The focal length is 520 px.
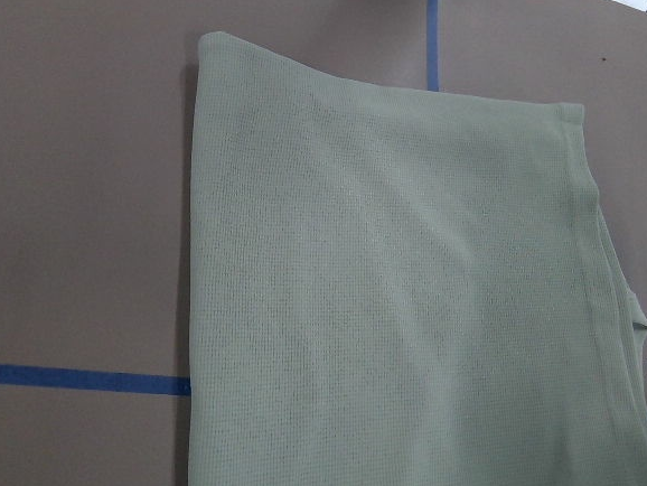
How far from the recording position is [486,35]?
45.6cm

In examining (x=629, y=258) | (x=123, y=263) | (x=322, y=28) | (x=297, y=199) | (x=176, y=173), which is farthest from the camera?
(x=629, y=258)

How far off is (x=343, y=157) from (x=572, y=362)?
0.730ft

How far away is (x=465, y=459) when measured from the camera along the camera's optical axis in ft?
1.090

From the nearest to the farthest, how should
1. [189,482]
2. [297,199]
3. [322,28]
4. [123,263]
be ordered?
[189,482] → [123,263] → [297,199] → [322,28]

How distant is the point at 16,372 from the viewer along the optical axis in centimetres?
26.6

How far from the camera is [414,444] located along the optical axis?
324mm

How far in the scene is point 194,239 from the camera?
31.5cm

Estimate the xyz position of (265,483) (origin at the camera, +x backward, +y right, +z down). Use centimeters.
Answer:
(-28.9, -3.2, 13.4)

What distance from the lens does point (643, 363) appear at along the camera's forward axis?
409 millimetres

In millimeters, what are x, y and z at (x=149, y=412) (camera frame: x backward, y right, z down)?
(-280, -94, 92)

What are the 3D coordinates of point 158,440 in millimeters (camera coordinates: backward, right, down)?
(-278, -89, 106)

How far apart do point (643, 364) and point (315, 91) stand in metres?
0.327

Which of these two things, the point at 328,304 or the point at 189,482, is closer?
the point at 189,482

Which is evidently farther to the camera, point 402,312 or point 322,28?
point 322,28

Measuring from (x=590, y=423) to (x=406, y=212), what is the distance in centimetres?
19.8

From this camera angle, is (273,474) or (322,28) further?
(322,28)

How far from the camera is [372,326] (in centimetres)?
33.8

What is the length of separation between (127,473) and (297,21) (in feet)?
1.055

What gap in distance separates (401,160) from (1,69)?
0.266 metres

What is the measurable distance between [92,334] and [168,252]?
6.2cm

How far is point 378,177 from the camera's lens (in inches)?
14.77

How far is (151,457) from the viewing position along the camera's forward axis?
27.4 cm
